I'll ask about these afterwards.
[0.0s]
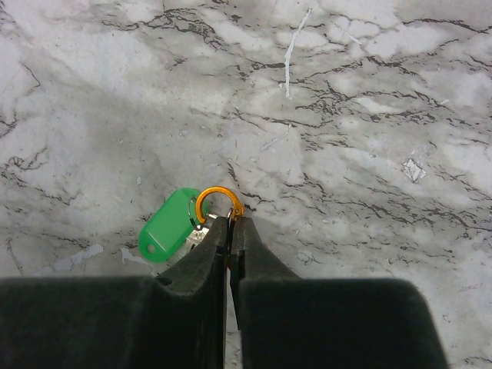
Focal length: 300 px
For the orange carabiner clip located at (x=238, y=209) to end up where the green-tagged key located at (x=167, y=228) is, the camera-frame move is 1.5 inches to the left, 0.4 inches down and 0.3 inches forward.
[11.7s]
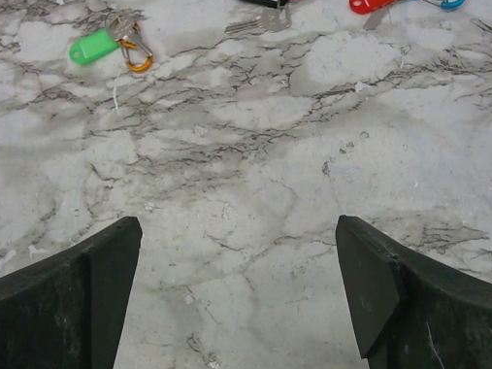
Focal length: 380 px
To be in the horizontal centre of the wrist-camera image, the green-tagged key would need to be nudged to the right.
